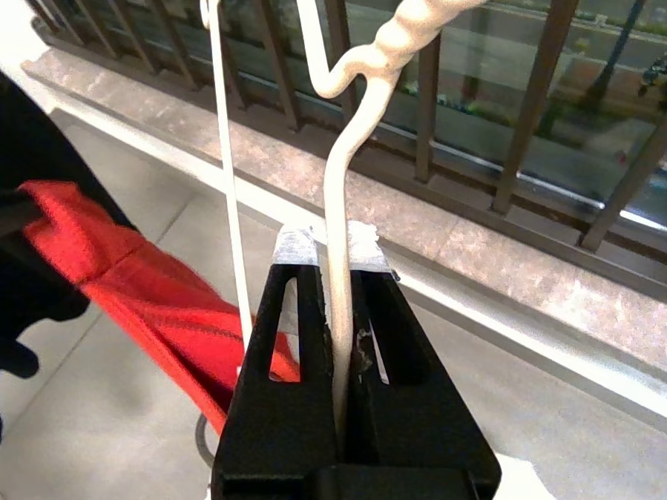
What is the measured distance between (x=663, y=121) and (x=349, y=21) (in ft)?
1.240

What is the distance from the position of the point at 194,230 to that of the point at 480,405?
2.590 feet

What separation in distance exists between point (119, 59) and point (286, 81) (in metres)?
0.549

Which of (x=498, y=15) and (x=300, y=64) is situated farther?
(x=300, y=64)

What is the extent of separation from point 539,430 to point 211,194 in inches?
36.44

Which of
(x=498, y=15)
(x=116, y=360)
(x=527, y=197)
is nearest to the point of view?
(x=498, y=15)

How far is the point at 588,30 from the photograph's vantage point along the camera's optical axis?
50.3 centimetres

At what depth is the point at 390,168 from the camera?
848 millimetres

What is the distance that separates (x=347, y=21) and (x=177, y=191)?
818 millimetres

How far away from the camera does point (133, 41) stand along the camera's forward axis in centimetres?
97.7

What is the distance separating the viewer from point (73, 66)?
1.188m

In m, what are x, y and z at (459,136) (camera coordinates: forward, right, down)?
(0.770, 0.194, -0.176)

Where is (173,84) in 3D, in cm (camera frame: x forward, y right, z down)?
(102.2, -35.1, -36.2)

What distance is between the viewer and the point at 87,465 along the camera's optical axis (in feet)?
3.324

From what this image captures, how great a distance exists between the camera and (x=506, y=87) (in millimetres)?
632

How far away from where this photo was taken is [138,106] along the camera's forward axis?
3.542 feet

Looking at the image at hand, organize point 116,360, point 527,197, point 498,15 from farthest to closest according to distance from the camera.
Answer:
1. point 116,360
2. point 527,197
3. point 498,15

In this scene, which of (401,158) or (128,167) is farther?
(128,167)

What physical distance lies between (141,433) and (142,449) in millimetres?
33

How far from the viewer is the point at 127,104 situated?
1091 millimetres

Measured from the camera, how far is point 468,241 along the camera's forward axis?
0.811 metres

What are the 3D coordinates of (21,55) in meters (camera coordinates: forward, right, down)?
(1.230, -0.856, -0.537)
